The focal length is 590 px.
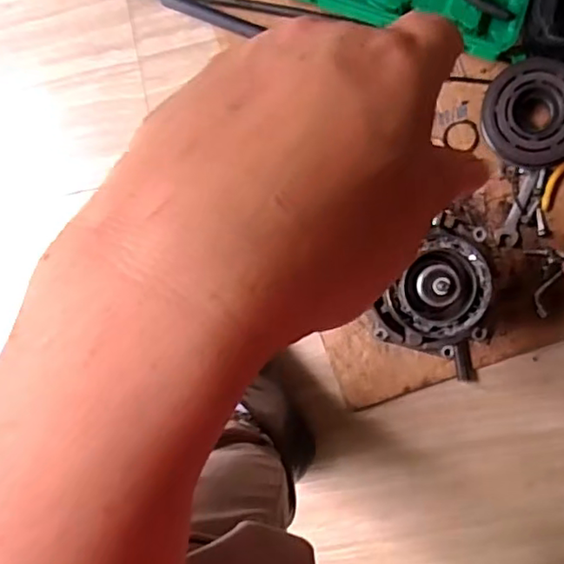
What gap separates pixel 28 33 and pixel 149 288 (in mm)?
780

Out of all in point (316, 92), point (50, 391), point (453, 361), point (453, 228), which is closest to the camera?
point (50, 391)

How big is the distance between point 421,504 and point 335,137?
643 mm

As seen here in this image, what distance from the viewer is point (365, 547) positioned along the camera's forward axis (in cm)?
69.9

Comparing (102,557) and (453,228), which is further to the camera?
(453,228)

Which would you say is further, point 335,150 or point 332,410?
point 332,410

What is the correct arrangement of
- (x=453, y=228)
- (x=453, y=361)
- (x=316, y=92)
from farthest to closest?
1. (x=453, y=361)
2. (x=453, y=228)
3. (x=316, y=92)

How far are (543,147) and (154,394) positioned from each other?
588mm

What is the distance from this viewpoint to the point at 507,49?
610 millimetres

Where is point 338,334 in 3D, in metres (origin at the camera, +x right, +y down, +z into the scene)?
(0.067, 0.061, 0.692)

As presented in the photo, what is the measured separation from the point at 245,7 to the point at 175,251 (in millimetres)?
648

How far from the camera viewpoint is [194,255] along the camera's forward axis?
124 millimetres

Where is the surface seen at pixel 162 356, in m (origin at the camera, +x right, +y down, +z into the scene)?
(-0.023, 0.015, 0.122)

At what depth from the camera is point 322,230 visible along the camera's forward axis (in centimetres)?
13.3

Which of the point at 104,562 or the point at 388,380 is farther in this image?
the point at 388,380

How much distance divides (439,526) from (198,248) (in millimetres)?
661

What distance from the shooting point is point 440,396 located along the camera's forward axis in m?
0.68

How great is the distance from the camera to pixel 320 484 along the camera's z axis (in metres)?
0.70

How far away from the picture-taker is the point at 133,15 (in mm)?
744

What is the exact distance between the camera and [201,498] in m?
0.36

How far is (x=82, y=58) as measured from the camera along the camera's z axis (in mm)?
778

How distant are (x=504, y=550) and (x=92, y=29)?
0.80m

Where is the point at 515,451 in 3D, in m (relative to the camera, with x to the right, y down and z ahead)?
(0.262, 0.190, 0.640)
